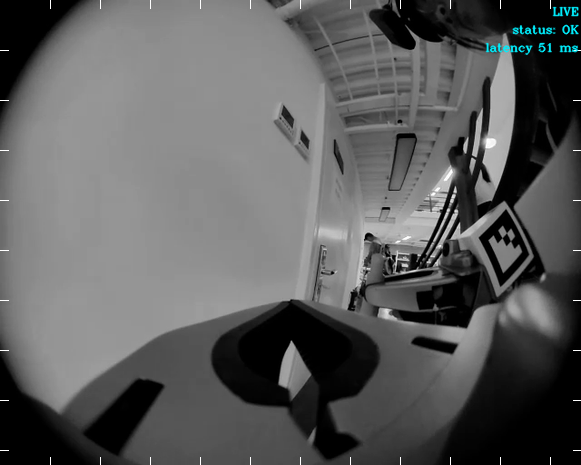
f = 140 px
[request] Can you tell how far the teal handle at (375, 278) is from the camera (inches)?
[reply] Somewhere near 5.7 inches.
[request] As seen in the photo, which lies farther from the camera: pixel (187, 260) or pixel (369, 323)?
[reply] Pixel (187, 260), by depth.
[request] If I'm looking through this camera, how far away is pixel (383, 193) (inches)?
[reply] Around 108.4 inches.
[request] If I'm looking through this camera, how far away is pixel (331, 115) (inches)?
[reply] Looks like 29.5 inches.
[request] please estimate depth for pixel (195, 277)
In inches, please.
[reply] The camera is 7.2 inches from pixel (195, 277).
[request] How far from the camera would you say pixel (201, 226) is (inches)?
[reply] Around 7.6 inches.
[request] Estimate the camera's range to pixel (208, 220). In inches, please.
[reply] Maybe 7.9 inches.
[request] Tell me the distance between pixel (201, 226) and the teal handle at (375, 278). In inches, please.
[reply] Estimated: 9.9 inches.
